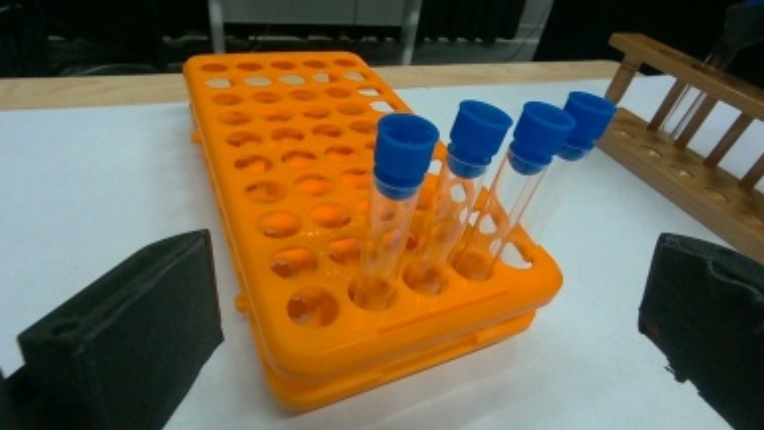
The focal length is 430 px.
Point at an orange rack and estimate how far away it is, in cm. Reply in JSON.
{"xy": [289, 108], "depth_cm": 25.1}
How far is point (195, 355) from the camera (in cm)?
7.8
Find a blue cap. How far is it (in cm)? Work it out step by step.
Position in the image: (406, 136)
Edges: (386, 196), (412, 117)
Size in the image = √((412 - 386)² + (196 - 117)²) = 83 px
Real size ≈ 2.2 cm
Distance = focal length × real size / size in the image = 430 × 2.2 / 83 = 11.4 cm
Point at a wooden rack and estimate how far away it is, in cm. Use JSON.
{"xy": [759, 223], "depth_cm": 30.3}
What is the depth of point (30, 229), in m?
0.217
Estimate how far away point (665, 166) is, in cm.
34.4
